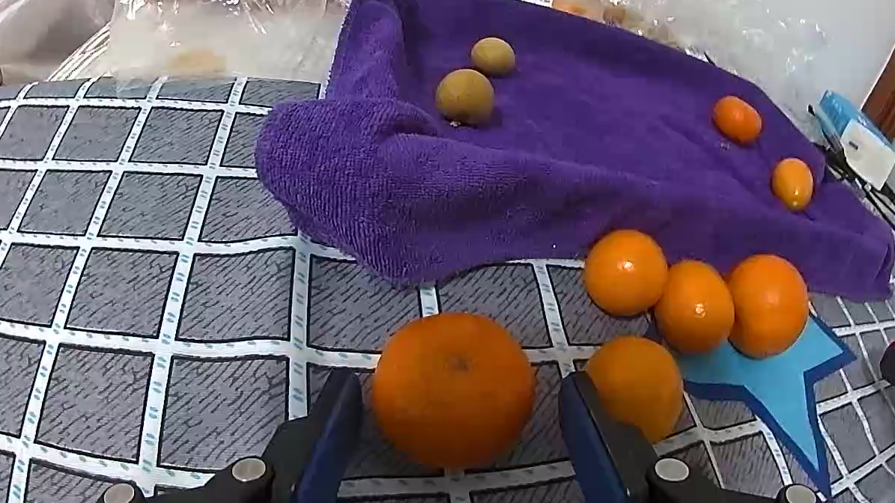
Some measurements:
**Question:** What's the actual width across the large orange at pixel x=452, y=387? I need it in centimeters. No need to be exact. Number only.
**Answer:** 4

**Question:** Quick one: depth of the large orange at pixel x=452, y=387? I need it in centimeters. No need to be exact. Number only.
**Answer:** 10

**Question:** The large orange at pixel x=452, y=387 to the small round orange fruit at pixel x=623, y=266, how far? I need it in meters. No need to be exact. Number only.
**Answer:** 0.08

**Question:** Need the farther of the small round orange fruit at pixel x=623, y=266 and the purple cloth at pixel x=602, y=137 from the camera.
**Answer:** purple cloth

